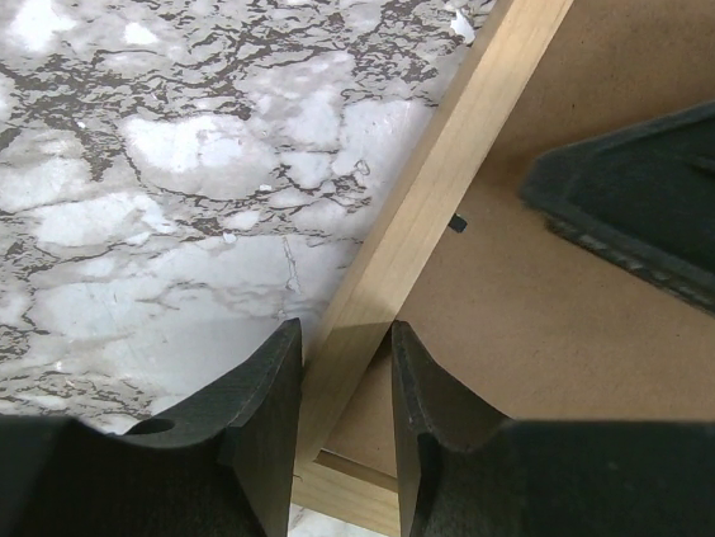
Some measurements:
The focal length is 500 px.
Q1. Report the depth value at the point at column 312, row 263. Measure in millimeters. A rough figure will do.
A1. Roughly 150 mm.

Q2. how far is the point at column 85, row 47 from the point at column 280, row 59 in real life
Measure in millimeters. A rough figure will do.
A2. Roughly 49 mm.

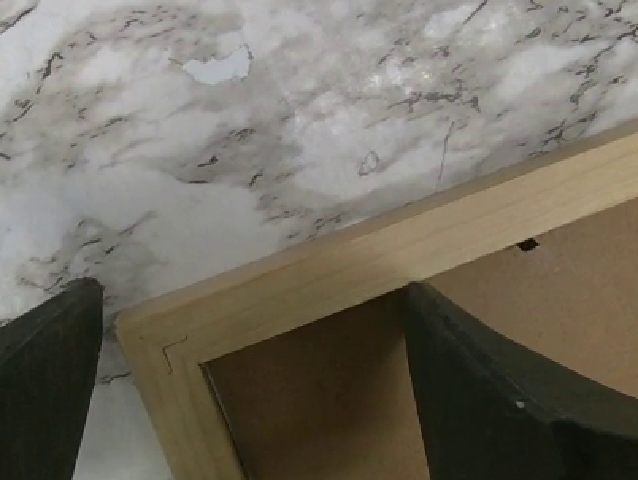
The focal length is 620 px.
Q3. Report the depth value at the point at column 629, row 174. Measure in millimeters. A rough figure will do.
A3. Roughly 155 mm.

Q4. how far is the point at column 503, row 54 from the point at column 324, row 16 in real life
Measure in millimeters. A rough figure will do.
A4. Roughly 47 mm.

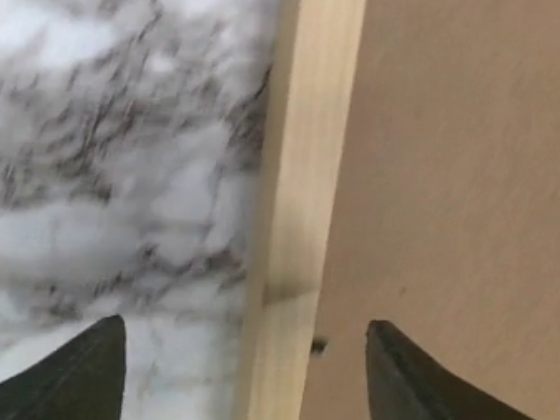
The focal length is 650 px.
Q5. Report the depth value at the point at column 253, row 108. Measure in millimeters. A rough figure will do.
A5. Roughly 162 mm.

Q6. how far is the point at column 318, row 293 from the point at column 306, row 118 in real life
Measure in millimeters. A rough figure will do.
A6. Roughly 46 mm.

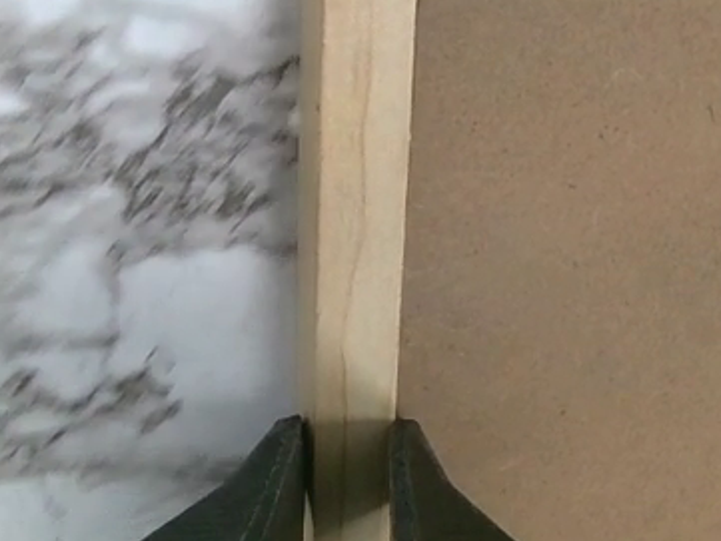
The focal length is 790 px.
Q7. Report the depth value at the point at column 708, row 112. Measure in millimeters. A rough figure will do.
A7. Roughly 165 mm.

Q8. how far is the point at column 454, row 192 from the point at column 32, row 266 in real life
Measure in millimeters. A rough figure will do.
A8. Roughly 77 mm.

